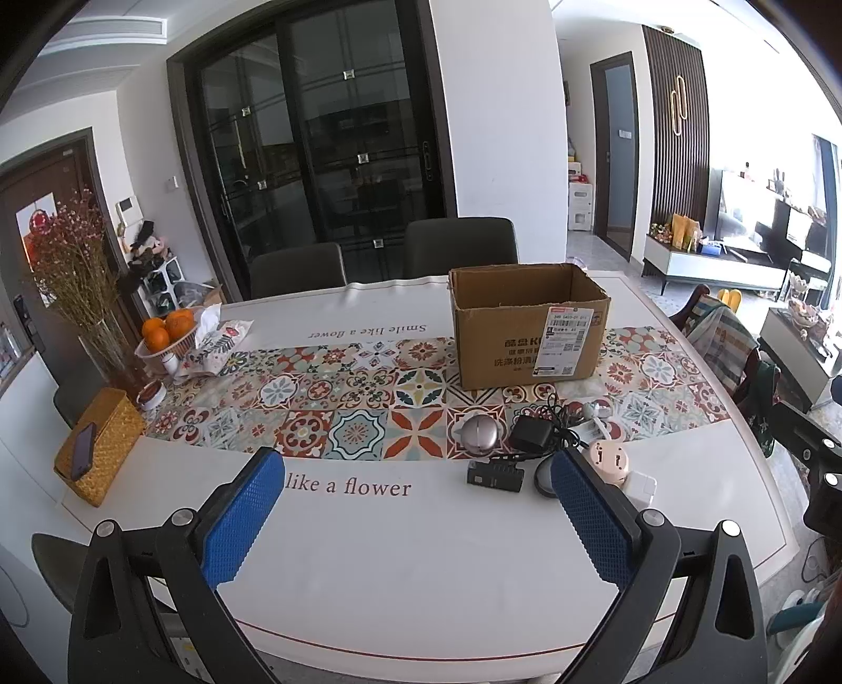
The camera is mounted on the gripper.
Teleop here, how wide is the grey round case at 479,433 so I can set the jaws, in millimetres?
52
From where this photo was taken, how far away is the tissue pack at 213,345, in millimetres?
648
distance from the peach cartoon-shaped plug at 608,462 to the table at 400,569, in millimetres?
276
Which of these two is further from the camera: the open cardboard box at 527,332, the black block at 495,475?
open cardboard box
Pick the farther one: the peach cartoon-shaped plug at 608,462 or the grey round case at 479,433.
grey round case
